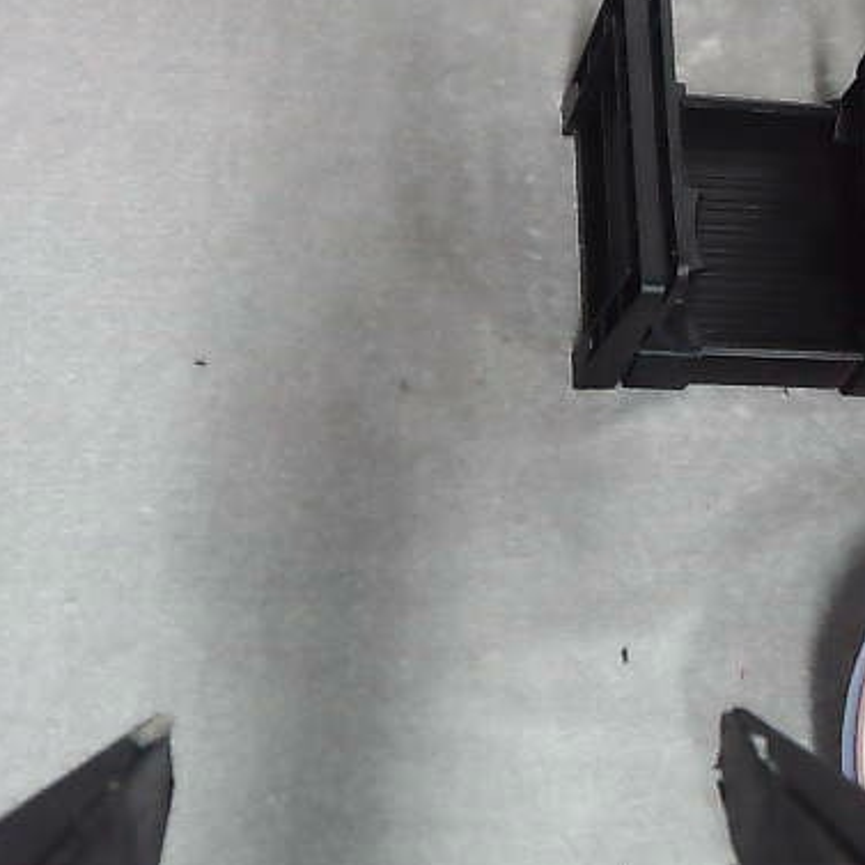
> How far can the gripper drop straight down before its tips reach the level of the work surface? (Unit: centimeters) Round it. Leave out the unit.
23
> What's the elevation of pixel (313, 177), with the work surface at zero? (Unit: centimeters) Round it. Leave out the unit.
0
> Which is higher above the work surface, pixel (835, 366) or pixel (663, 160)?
pixel (663, 160)
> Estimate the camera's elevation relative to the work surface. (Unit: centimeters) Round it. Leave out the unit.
36
